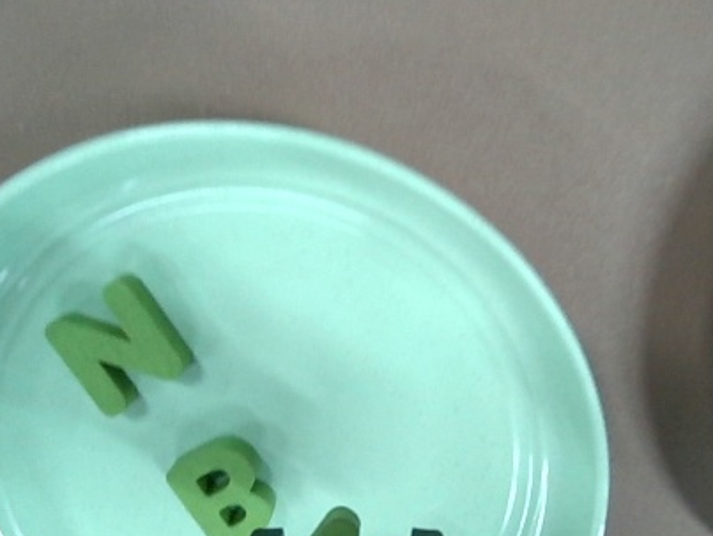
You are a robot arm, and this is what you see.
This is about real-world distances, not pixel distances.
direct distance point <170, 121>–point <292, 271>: 5.1 cm
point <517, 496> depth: 19.6 cm
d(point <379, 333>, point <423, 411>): 2.7 cm
